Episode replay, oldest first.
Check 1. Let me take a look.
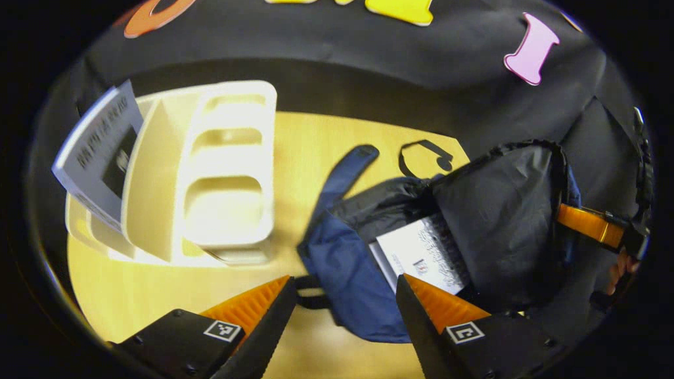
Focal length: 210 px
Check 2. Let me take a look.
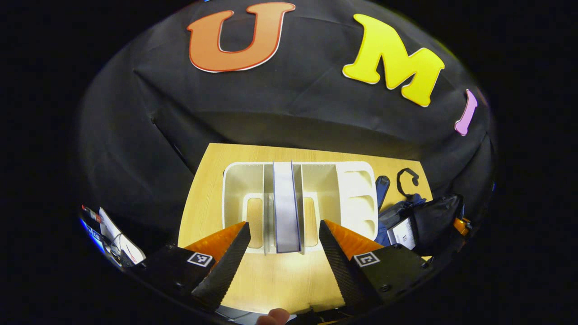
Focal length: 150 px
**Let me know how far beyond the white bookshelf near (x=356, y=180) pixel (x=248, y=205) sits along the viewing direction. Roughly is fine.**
111 millimetres

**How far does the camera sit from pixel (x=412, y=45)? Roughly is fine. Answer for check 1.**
297 millimetres

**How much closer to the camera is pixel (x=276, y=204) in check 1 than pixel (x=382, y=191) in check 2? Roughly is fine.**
79 millimetres

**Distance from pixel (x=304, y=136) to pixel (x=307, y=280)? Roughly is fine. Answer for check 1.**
322 millimetres

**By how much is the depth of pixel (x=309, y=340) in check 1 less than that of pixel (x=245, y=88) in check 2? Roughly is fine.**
63 millimetres

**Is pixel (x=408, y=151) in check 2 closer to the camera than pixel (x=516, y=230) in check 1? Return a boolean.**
False

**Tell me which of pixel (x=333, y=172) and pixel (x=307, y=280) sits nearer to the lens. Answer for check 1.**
Pixel (x=307, y=280)

